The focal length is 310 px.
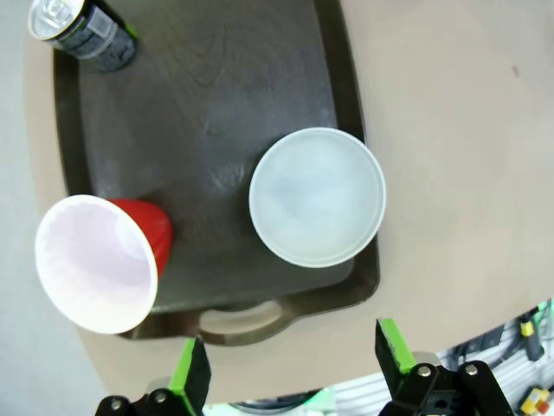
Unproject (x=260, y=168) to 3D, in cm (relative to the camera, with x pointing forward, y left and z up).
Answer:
(28.0, 0.9, 4.1)

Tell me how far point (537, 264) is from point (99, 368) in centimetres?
71.1

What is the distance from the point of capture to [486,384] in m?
0.074

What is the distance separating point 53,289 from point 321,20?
0.344m

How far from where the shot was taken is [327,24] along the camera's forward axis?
0.277m

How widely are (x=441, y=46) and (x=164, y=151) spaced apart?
0.341 m

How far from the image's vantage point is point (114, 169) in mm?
267

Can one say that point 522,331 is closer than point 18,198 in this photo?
No

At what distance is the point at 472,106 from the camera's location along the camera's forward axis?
1.083ft

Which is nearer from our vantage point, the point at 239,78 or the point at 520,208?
the point at 239,78

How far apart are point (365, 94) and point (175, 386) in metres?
0.309

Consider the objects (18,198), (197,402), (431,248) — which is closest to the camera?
(197,402)

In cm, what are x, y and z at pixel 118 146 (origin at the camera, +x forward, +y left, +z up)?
(26.4, 14.1, 6.3)

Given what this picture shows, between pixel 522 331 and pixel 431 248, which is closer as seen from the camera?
pixel 431 248

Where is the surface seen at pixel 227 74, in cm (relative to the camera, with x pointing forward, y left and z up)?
(27.0, 4.0, 12.9)

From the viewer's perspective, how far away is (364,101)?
0.998 ft

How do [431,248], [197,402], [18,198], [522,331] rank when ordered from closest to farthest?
[197,402] < [18,198] < [431,248] < [522,331]

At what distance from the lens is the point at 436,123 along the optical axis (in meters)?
0.325

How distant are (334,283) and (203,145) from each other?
0.655 feet

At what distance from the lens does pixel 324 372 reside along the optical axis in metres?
0.365

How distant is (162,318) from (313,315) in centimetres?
16.8

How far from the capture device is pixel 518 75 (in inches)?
13.28

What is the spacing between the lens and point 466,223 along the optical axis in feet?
1.187
